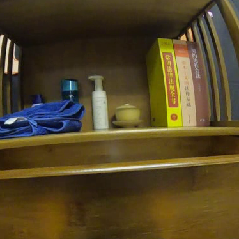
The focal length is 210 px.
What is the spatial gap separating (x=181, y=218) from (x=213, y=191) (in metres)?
0.032

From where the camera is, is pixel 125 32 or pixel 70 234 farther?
pixel 125 32

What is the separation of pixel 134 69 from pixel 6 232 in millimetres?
652

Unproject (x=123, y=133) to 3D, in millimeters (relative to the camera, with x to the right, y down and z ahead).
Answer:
(7, 26, 334)

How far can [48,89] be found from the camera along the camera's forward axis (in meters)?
0.668

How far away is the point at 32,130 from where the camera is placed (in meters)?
0.389

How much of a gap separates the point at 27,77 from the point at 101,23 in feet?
1.064

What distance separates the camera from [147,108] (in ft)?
2.217

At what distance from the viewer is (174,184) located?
0.415 feet

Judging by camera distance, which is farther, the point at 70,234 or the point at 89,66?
the point at 89,66

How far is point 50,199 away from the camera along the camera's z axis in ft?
0.395

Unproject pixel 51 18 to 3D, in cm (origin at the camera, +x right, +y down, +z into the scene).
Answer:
(-20.6, -39.0, 58.1)

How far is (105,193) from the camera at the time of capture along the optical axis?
12.3 cm

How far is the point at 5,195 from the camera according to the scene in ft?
0.389

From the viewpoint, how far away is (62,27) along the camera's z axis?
644 mm

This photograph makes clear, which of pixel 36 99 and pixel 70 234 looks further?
pixel 36 99

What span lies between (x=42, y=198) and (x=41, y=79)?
629 millimetres
